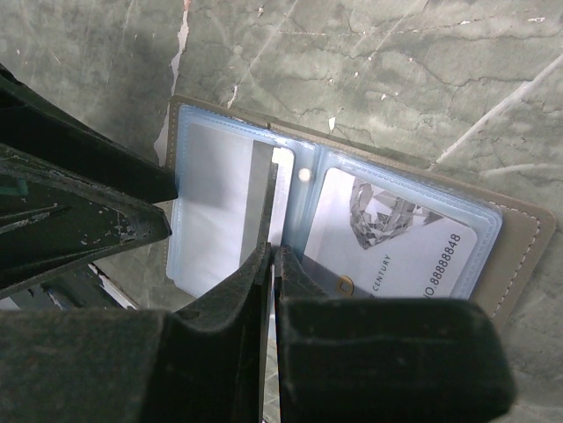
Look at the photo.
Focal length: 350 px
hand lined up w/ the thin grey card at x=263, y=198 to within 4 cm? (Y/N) Y
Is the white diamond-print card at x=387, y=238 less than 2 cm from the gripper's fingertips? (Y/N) N
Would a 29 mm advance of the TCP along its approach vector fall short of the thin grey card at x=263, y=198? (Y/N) N
